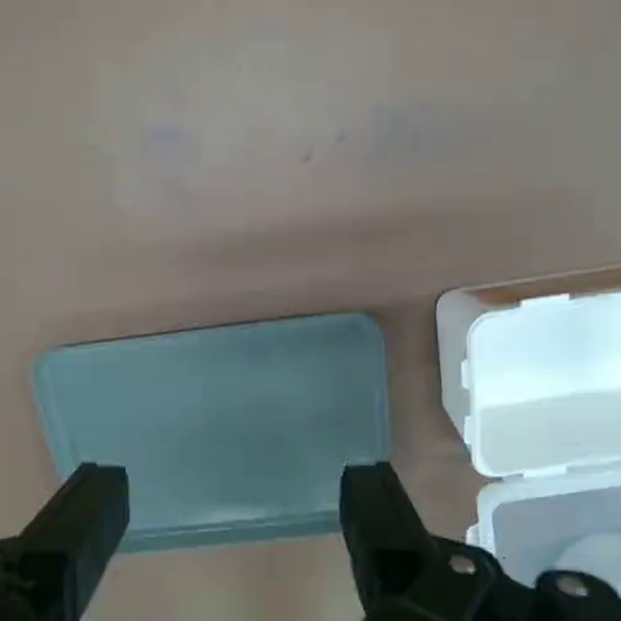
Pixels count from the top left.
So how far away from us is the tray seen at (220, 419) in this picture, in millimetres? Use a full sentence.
The tray seen at (220, 419) lies at roughly 519 mm from the camera.

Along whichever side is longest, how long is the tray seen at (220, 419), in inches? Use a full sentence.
Physically, the tray seen at (220, 419) is about 14.1 in in length.

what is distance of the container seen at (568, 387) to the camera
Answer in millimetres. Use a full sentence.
The distance between the lens and the container seen at (568, 387) is 507 mm.

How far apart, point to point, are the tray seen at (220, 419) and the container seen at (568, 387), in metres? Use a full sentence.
The actual distance between the tray seen at (220, 419) and the container seen at (568, 387) is close to 0.358 m.

